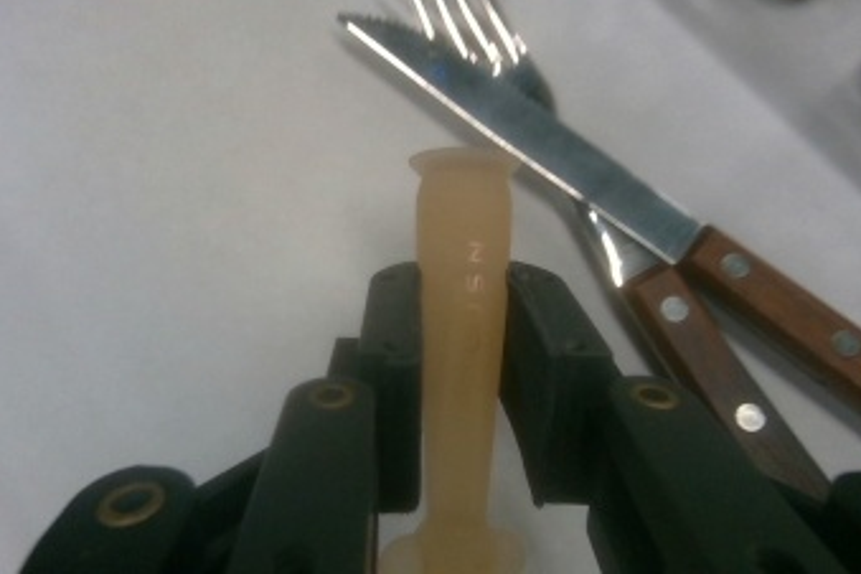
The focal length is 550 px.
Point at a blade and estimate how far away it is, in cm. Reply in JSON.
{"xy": [519, 125], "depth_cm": 13.8}
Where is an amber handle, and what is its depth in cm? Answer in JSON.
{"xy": [852, 364], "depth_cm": 11.6}
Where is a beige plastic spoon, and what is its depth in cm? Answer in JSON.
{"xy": [463, 194], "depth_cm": 8.4}
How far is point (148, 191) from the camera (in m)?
0.145
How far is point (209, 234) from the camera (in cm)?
14.1
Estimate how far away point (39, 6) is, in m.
0.163
